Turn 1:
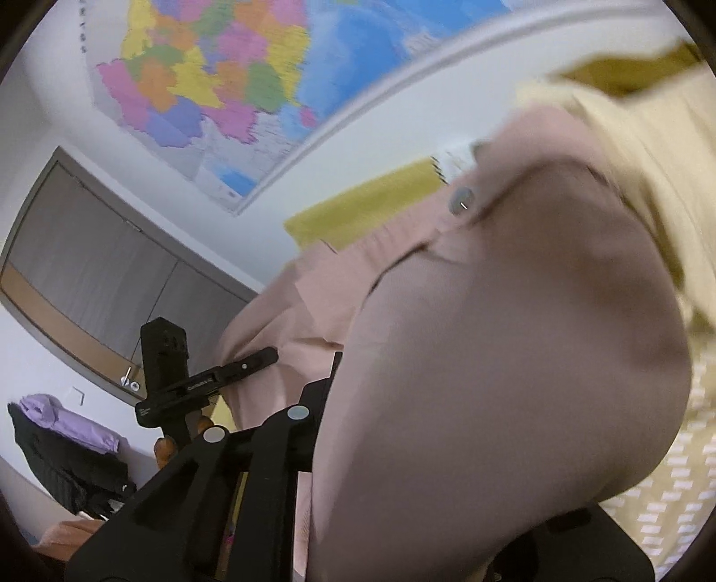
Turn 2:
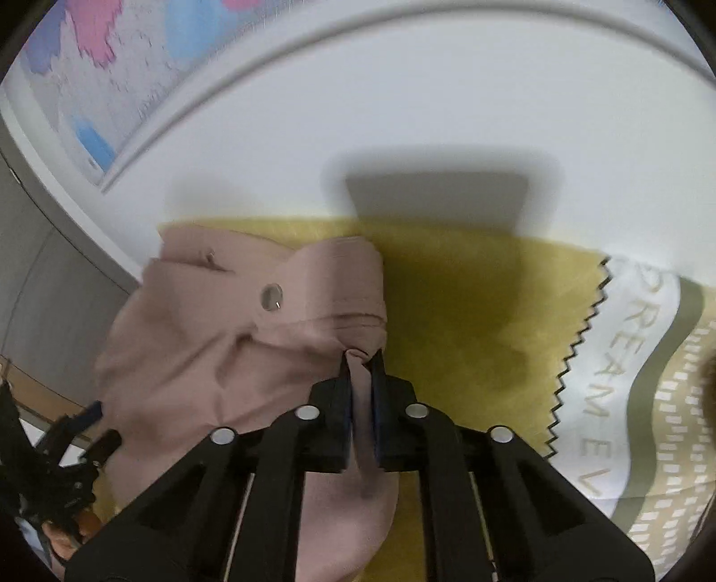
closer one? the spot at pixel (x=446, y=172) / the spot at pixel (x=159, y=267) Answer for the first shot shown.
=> spot at pixel (x=446, y=172)
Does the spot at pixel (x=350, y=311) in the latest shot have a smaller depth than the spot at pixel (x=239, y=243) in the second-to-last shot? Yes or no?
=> yes
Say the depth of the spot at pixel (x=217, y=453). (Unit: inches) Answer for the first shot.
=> 2.4
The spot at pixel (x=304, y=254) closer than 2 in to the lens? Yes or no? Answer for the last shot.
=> no
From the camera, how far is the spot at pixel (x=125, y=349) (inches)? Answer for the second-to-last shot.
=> 40.6
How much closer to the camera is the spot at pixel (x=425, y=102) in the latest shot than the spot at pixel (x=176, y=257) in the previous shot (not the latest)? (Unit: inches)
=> 44.0
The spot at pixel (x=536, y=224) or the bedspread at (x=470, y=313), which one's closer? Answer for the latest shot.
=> spot at pixel (x=536, y=224)
